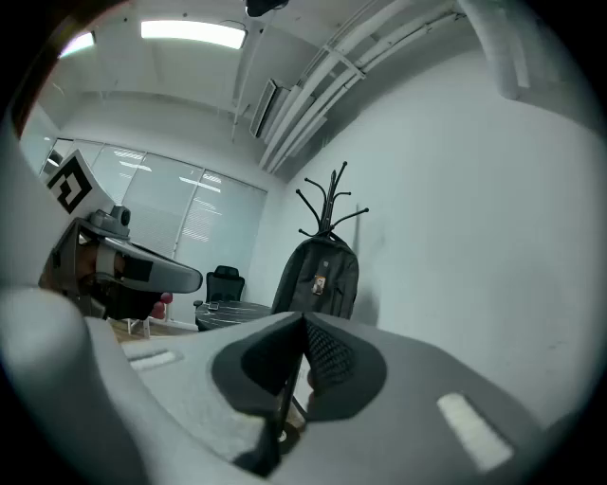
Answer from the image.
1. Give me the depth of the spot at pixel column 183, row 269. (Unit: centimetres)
Roughly 13.4 cm
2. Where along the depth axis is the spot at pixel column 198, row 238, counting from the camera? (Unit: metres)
Roughly 1.840 m
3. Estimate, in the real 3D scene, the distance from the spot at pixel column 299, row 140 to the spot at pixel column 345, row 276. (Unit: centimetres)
Roughly 192.2 cm
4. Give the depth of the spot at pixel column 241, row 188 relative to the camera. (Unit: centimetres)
Roughly 226.2 cm
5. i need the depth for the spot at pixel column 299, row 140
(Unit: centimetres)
Roughly 172.6 cm
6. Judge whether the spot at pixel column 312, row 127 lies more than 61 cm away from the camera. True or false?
True
